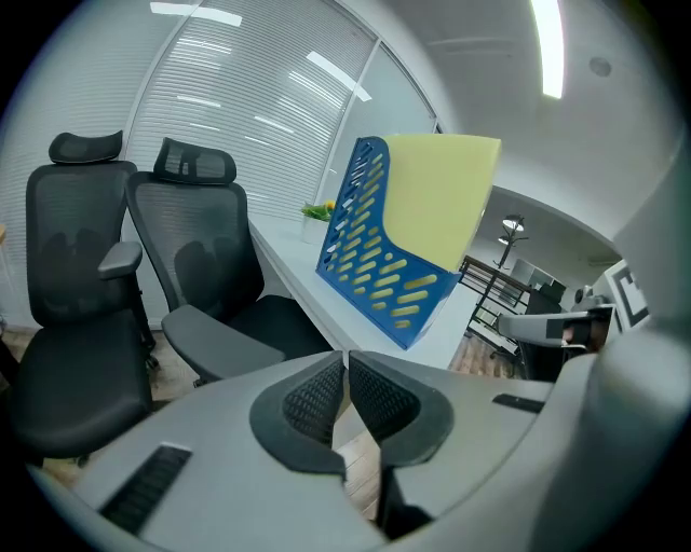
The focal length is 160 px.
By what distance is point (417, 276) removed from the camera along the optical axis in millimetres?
195

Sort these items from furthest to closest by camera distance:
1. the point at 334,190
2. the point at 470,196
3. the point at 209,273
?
the point at 334,190 → the point at 209,273 → the point at 470,196

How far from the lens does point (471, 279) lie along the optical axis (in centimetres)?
196.6

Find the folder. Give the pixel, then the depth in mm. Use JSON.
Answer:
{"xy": [441, 193], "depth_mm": 184}

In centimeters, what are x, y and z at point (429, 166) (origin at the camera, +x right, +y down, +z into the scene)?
(11.9, -15.1, 19.0)

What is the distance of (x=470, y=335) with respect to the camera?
186.0cm

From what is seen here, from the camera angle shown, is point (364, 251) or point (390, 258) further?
point (364, 251)

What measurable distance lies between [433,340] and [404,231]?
0.19 metres

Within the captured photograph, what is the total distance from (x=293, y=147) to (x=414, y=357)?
3.345 ft

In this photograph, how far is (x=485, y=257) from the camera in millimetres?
2189

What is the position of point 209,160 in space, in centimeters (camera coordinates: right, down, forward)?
(-52.8, -44.5, 45.2)

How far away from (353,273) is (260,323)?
1.624 feet

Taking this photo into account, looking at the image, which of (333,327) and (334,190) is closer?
(333,327)

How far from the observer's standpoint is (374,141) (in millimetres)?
237

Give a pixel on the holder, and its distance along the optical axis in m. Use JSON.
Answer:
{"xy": [383, 281], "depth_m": 0.231}

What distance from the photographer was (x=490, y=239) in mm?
2116

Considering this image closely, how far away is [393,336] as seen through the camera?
0.714 ft

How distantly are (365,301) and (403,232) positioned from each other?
12.0 centimetres

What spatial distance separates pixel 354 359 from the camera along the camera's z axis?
95 millimetres
